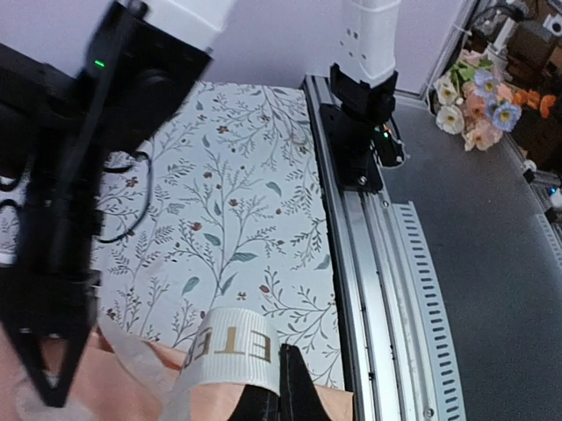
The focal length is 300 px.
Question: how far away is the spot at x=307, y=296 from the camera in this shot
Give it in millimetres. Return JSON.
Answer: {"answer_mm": 310}

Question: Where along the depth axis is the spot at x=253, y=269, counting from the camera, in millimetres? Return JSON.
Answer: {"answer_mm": 320}

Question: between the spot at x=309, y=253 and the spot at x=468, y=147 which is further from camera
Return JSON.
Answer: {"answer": "spot at x=468, y=147"}

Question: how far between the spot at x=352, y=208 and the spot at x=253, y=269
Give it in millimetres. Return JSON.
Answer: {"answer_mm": 159}

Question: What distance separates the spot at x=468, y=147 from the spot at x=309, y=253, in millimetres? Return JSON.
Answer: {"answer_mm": 440}

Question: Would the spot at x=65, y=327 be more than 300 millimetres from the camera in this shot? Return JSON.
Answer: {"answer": false}

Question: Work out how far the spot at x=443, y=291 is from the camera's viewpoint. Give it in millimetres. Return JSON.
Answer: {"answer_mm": 331}

